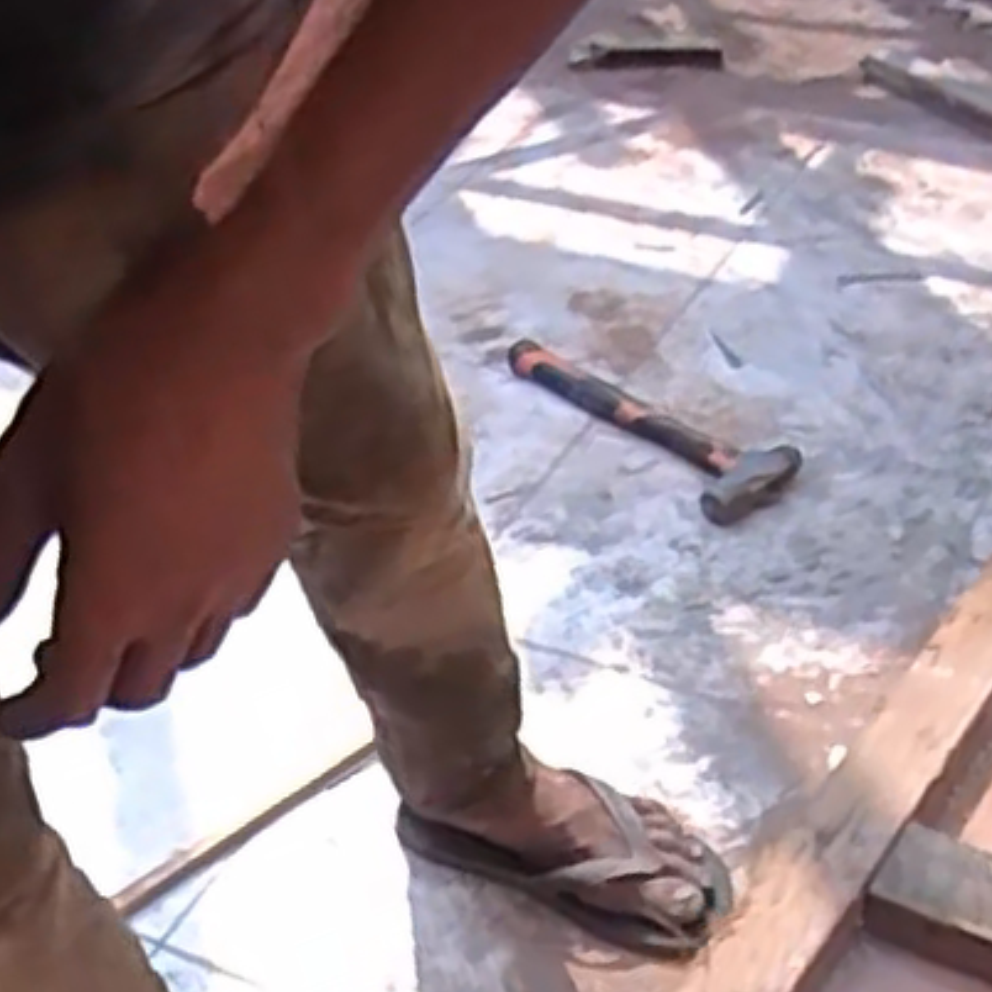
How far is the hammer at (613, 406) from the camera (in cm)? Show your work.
Opposite edges: (507, 360), (795, 477)
Real size parallel to the image plane ≈ 31.5 cm
Size in the image = sqrt((795 - 507)^2 + (477 - 360)^2) = 311 px
Focal length ≈ 1520 px
Depth = focal length * real size / size in the image = 1520 * 31.5 / 311 = 154.0 cm
